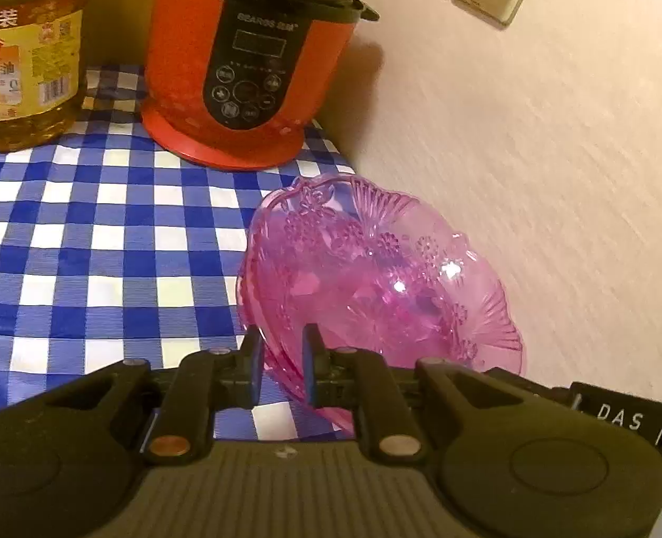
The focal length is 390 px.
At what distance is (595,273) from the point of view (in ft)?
0.826

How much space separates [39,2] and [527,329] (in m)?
0.505

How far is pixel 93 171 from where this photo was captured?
1.056ft

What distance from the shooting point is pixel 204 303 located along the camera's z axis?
0.948ft

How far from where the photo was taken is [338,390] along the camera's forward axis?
99 millimetres

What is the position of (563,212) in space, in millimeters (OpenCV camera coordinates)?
(187, -40, 273)

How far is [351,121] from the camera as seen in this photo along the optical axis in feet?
1.612

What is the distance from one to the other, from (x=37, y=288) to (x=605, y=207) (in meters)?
0.427

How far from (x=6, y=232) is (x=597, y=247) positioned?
47.1 centimetres

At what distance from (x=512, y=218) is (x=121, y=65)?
52.0cm

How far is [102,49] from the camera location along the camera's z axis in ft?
1.326

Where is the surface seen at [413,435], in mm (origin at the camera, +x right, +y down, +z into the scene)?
(16, 31, 67)

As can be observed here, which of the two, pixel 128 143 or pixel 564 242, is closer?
pixel 564 242

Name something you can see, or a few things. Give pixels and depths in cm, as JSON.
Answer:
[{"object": "red electric pressure cooker", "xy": [259, 37], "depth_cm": 28.1}, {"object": "blue-and-white checked cloth", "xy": [59, 242], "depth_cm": 26.3}, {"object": "pale textured wall", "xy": [532, 158], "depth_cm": 29.0}]

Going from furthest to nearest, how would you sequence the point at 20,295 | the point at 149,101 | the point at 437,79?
the point at 149,101, the point at 437,79, the point at 20,295

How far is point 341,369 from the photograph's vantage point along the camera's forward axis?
0.104 metres

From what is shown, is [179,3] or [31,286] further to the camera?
[179,3]

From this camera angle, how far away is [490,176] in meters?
0.329
